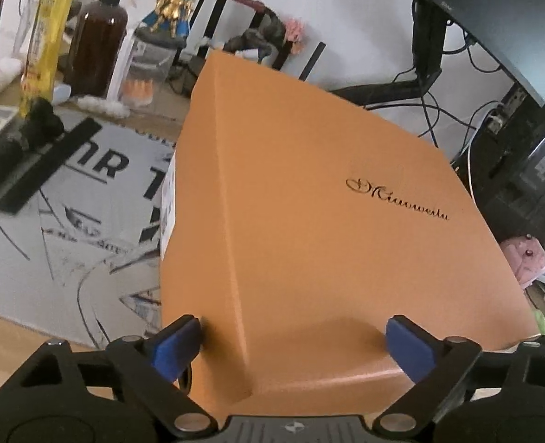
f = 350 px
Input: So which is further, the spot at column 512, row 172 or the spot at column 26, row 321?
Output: the spot at column 512, row 172
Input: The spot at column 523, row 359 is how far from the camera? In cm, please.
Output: 6.7 centimeters
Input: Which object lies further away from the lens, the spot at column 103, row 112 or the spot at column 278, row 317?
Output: the spot at column 103, row 112
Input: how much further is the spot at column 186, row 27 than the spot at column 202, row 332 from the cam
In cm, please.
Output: 28.1 centimeters
